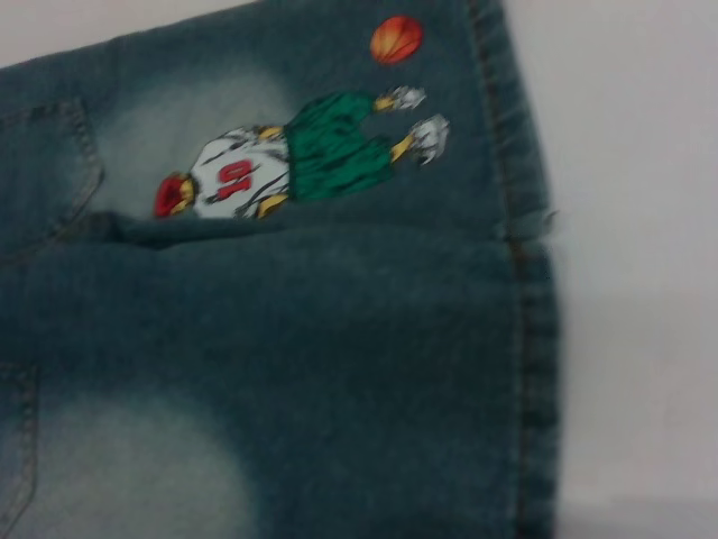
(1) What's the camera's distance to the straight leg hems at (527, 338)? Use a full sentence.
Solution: The image puts the straight leg hems at (527, 338) at a depth of 9.9 inches.
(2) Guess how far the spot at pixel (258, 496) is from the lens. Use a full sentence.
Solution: By my estimate, the spot at pixel (258, 496) is 10.8 inches from the camera.
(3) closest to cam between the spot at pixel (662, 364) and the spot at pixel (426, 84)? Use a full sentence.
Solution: Of the spot at pixel (662, 364) and the spot at pixel (426, 84), nearest the camera position is the spot at pixel (662, 364).
